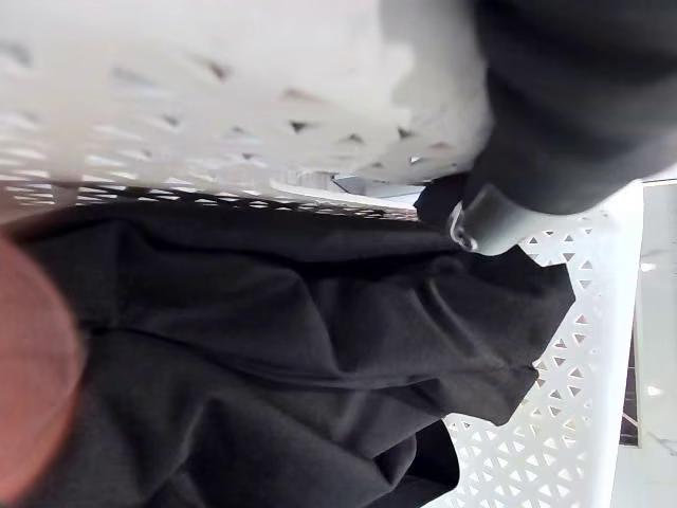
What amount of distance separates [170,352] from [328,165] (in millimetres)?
76

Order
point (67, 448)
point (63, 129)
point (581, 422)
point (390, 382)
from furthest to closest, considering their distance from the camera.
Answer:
point (581, 422) → point (390, 382) → point (67, 448) → point (63, 129)

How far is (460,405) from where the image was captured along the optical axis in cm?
14.3

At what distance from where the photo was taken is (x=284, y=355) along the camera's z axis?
10.5 cm

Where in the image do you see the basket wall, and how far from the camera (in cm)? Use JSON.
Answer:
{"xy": [211, 96], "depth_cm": 4.8}

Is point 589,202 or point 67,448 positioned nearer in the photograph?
point 589,202

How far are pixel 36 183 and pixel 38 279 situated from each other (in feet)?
0.100

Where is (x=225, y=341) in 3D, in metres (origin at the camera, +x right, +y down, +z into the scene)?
(-0.038, 0.025, 0.102)

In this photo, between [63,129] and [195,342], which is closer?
[63,129]

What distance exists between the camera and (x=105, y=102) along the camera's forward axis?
4.8 cm

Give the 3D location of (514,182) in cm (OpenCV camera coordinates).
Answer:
(3.4, -1.6, 6.5)

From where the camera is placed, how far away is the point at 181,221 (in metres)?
0.103

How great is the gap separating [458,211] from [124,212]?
9.8cm

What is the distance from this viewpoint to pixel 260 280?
10.9 centimetres

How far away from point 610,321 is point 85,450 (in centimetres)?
22.5

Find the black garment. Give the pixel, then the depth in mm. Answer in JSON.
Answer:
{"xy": [263, 349], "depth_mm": 104}

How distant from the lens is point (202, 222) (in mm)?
104

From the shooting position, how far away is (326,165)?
7.5 centimetres

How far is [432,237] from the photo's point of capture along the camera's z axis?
13.3cm
